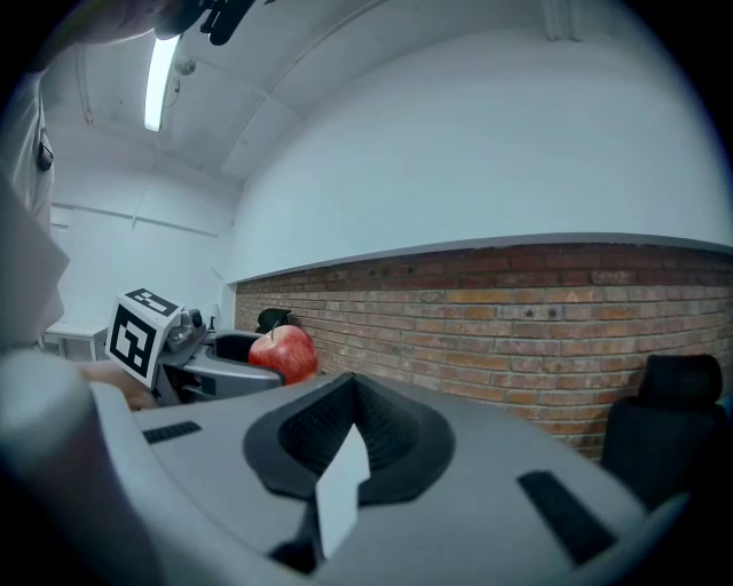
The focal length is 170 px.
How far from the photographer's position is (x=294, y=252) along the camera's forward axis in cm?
97.0

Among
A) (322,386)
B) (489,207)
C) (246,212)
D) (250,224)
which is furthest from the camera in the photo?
(246,212)

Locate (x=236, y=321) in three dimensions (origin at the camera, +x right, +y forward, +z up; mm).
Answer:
(-1743, 1999, -401)

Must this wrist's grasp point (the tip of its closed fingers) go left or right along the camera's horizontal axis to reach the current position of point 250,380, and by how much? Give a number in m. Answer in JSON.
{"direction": "left", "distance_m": 0.103}

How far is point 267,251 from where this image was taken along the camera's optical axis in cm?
120.6

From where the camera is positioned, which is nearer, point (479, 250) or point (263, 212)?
point (479, 250)

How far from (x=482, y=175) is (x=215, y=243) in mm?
2902

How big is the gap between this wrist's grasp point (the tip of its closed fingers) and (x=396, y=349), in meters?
0.654

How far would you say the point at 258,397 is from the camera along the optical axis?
0.063 meters

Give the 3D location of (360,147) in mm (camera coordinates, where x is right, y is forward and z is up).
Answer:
(-30, 737, 740)

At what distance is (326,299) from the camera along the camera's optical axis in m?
0.988

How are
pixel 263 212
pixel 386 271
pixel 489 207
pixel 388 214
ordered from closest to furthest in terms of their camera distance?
pixel 489 207 → pixel 388 214 → pixel 386 271 → pixel 263 212

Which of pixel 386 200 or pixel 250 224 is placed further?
pixel 250 224

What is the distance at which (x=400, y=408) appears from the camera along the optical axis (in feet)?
0.228

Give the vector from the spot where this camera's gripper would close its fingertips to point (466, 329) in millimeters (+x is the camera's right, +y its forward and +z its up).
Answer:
(370, 461, -84)

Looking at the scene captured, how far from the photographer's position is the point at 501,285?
0.513 metres

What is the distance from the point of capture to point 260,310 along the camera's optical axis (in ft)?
4.997

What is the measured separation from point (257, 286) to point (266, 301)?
0.998 ft

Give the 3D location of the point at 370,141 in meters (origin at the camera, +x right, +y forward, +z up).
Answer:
(0.022, 0.701, 0.745)

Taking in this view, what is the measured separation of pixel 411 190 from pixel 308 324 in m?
0.931

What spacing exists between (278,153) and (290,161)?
18.75 inches

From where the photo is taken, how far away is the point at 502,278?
1.678ft

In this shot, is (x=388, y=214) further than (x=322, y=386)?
Yes

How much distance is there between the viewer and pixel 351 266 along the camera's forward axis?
0.905 metres

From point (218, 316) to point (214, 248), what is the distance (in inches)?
36.83

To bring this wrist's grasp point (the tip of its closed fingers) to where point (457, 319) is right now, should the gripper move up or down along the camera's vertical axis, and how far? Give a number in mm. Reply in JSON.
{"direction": "down", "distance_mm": 53}

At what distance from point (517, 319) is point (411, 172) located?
2.144 ft
